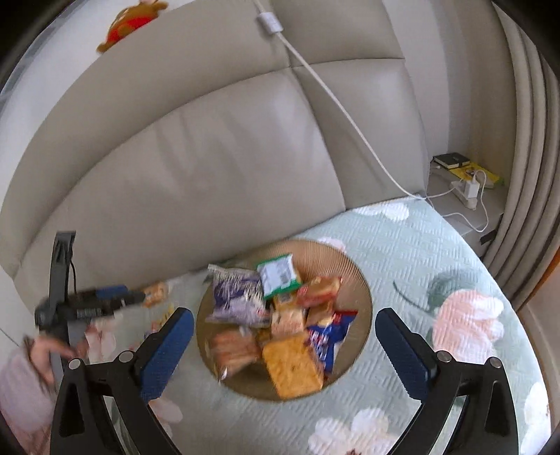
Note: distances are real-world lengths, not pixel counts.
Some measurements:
straight-line distance point column 123, row 112 to point column 334, row 123	17 inches
straight-line distance point column 263, row 350 to point column 165, row 224	13 inches
straight-line distance point column 304, row 142 to point column 315, row 68	6 inches
depth difference (point column 165, row 224 farther than point column 315, row 68)	3 inches
